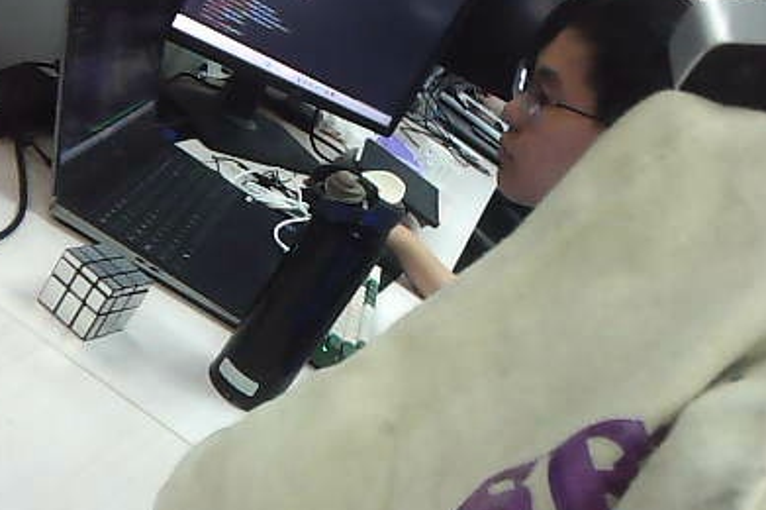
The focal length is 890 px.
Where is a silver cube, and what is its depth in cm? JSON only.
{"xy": [95, 291], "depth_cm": 76.8}
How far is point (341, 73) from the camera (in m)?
1.549
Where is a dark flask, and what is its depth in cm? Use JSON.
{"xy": [304, 291], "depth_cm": 79.8}
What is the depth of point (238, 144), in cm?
146.8
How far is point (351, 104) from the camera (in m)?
1.634
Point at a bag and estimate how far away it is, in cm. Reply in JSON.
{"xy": [633, 440], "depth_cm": 13.9}
